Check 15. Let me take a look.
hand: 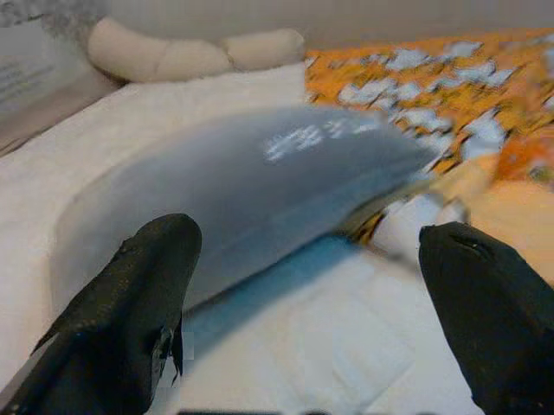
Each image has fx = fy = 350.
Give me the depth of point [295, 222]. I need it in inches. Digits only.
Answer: 13.7
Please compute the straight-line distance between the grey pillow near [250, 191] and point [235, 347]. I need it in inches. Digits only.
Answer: 6.0
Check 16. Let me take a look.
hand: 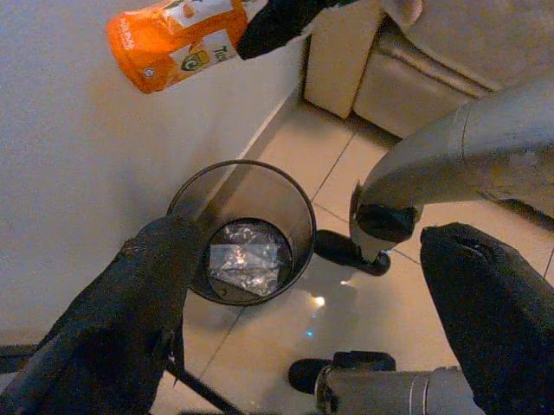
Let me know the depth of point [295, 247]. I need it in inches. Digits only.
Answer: 29.8
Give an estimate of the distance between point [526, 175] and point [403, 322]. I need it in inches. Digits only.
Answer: 22.4
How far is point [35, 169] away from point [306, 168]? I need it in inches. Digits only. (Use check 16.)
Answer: 24.4
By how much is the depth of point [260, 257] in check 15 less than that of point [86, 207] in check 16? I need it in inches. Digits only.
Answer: 2.9
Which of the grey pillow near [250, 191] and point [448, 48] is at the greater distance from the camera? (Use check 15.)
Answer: point [448, 48]
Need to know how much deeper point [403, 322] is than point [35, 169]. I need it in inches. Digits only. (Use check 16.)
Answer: 17.3
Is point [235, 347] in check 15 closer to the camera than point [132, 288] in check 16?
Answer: nope
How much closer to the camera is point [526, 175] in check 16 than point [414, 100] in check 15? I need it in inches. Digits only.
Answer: 18.7
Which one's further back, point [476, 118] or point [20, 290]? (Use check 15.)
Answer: point [476, 118]
